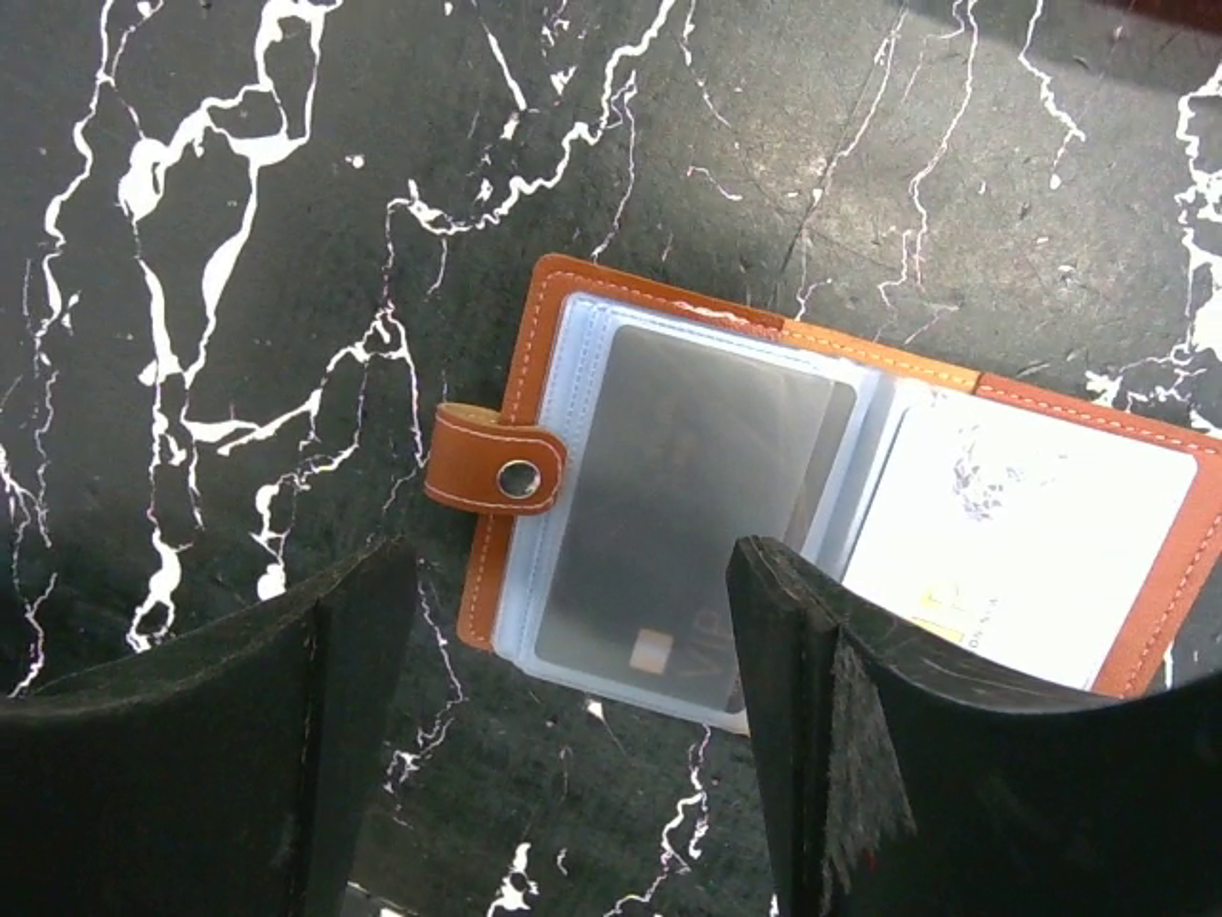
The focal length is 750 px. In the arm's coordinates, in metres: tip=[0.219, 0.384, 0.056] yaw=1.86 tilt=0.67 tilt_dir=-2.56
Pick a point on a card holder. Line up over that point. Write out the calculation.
Card holder: at (673, 421)
Going straight down, the gripper lands at: (599, 510)
Offset right in the picture ~ 0.017 m
Offset up in the picture ~ 0.022 m
Picture right, in the arm's axes = (cos(yaw), sin(yaw)) = (cos(1.86), sin(1.86)) = (-0.285, 0.958)
Picture up, in the arm's axes = (-sin(yaw), cos(yaw)) = (-0.958, -0.285)
Move = offset right * picture right + offset up * picture up = 0.017 * (-0.285, 0.958) + 0.022 * (-0.958, -0.285) = (-0.026, 0.010) m
Goal = tip + move = (0.219, 0.384) + (-0.026, 0.010) = (0.193, 0.394) m
Length of the move = sqrt((-0.026)**2 + 0.010**2) = 0.028 m
Lined up already (within 0.02 m)? 0.028 >= 0.02, so no
